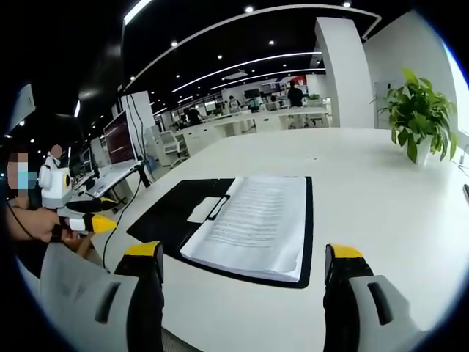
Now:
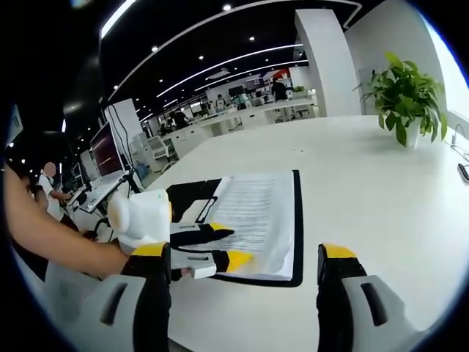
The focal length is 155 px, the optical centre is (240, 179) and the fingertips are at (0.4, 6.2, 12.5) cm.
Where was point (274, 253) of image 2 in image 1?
[283, 254]
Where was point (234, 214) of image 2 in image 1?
[245, 213]
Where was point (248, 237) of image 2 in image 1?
[259, 235]
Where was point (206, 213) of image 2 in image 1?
[218, 210]
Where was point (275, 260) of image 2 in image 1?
[284, 260]
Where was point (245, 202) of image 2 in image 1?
[257, 203]
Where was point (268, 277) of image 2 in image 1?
[276, 277]
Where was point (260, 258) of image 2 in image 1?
[269, 257]
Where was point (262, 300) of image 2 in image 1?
[268, 299]
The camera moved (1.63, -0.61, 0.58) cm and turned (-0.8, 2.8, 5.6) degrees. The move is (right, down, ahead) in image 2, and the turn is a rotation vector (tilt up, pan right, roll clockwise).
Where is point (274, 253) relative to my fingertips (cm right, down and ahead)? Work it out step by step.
Same point in image 1: (283, 254)
Lens distortion: too large to triangulate
Depth by eye: about 20.4 cm
Right of the camera: about 4.9 cm
Down from the camera: about 10.8 cm
Offset = (right, down, depth) - fingertips = (4.9, 10.8, 20.4) - (0.4, 6.2, 12.5) = (4.5, 4.6, 7.9) cm
Between the fingers? no
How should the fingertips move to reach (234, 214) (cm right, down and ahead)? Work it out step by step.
Same point in image 1: (245, 213)
Lens distortion: small
Without the rotation = (245, 213) rotated by (0.8, -2.8, -5.6) degrees = (241, 210)
Disparity in x = 241 - 234 = 7 px, too small to triangulate
Depth by eye: about 32.1 cm
Right of the camera: about -1.4 cm
Down from the camera: about 7.4 cm
Offset = (right, down, depth) - fingertips = (-1.4, 7.4, 32.1) - (0.4, 6.2, 12.5) = (-1.8, 1.2, 19.6) cm
Between the fingers? no
